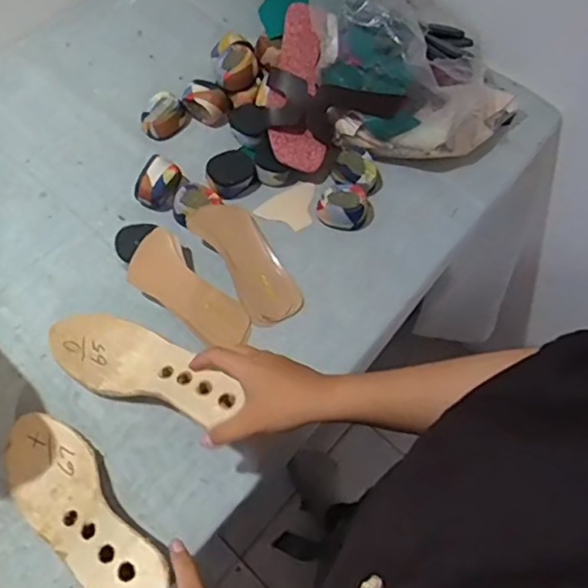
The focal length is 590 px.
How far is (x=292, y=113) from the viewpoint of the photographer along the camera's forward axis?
2.418ft

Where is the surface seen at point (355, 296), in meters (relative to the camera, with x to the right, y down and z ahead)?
(0.072, 0.002, 0.717)

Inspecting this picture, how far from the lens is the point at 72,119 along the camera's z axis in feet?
2.548

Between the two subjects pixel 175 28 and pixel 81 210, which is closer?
pixel 81 210

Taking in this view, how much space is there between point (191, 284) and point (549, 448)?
456 millimetres

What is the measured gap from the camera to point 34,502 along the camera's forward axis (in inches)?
22.45

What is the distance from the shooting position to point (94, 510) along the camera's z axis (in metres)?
0.548

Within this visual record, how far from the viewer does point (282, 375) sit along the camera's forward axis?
0.527m

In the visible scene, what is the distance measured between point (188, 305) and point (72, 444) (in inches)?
7.43

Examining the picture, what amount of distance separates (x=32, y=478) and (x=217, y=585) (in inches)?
30.68

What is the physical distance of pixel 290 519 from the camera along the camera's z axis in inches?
50.79

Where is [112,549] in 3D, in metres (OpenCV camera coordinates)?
(-0.155, 0.216, 0.513)

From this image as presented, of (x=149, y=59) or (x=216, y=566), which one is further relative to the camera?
(x=216, y=566)

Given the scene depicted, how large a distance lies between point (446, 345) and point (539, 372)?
908mm

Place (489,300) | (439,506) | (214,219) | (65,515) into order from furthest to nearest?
1. (489,300)
2. (214,219)
3. (65,515)
4. (439,506)

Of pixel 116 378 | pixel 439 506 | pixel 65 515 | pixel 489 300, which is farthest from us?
pixel 489 300

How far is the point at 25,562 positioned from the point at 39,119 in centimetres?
54.3

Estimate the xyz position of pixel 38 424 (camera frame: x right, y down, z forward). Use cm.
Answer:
(-26.0, 13.2, 59.5)

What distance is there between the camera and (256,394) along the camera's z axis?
52.1 centimetres

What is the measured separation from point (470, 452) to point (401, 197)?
47.8 centimetres

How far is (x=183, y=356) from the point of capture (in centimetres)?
61.0

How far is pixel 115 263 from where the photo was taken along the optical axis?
69.3cm

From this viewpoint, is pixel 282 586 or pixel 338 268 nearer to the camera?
pixel 338 268
